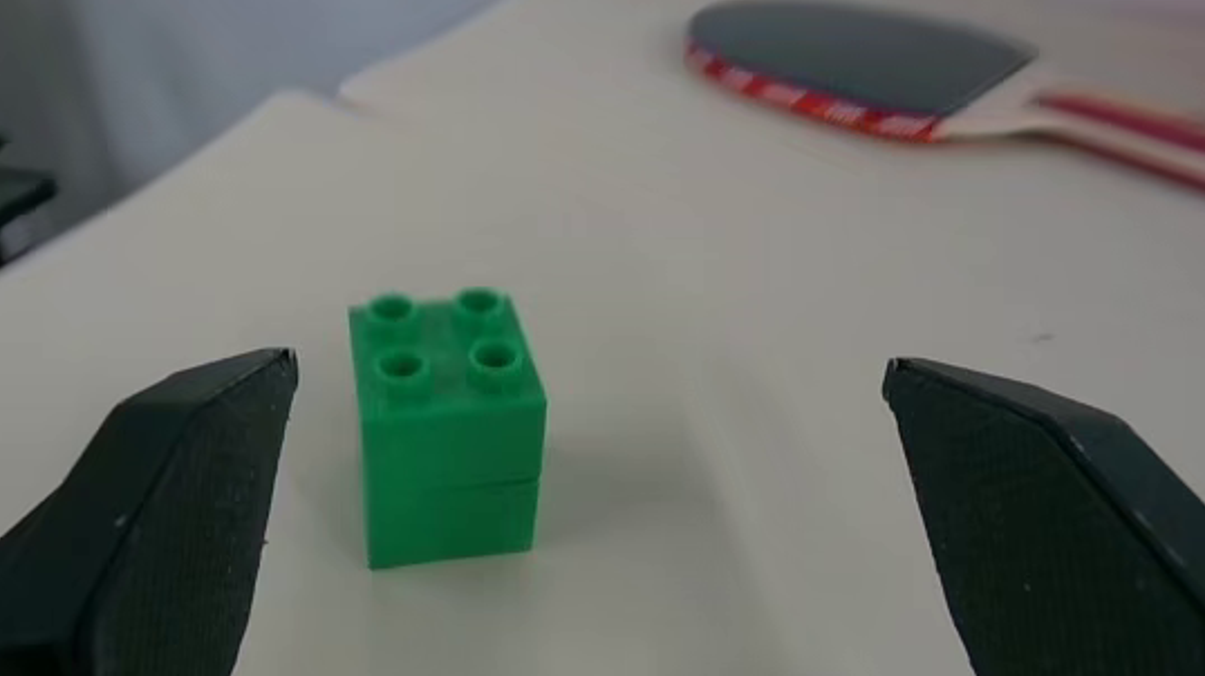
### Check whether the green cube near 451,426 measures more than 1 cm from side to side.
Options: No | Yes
Yes

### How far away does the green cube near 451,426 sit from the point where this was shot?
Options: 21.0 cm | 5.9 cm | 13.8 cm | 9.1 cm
13.8 cm

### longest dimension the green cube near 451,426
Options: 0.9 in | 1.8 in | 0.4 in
1.8 in

